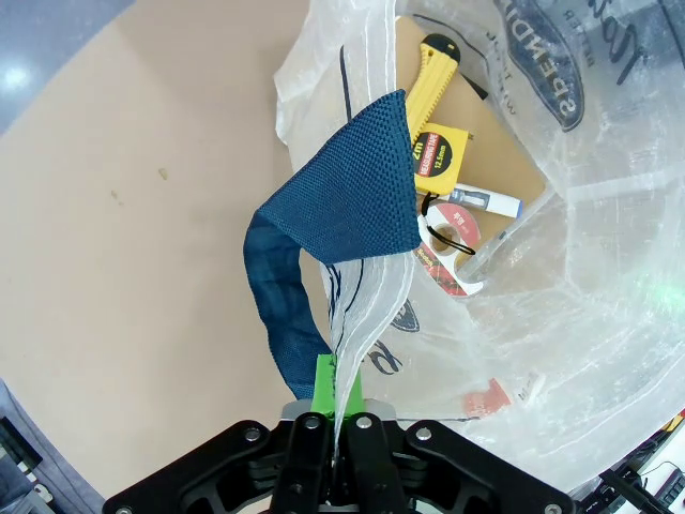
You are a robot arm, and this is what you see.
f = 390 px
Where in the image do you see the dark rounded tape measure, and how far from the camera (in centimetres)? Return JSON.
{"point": null, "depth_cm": null}

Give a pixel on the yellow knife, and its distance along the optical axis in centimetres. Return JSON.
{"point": [431, 74], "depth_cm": 26.1}

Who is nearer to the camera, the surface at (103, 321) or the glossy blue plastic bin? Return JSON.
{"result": null}

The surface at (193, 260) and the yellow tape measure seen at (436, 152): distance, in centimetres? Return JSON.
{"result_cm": 23.7}

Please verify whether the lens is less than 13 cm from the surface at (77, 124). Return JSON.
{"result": false}

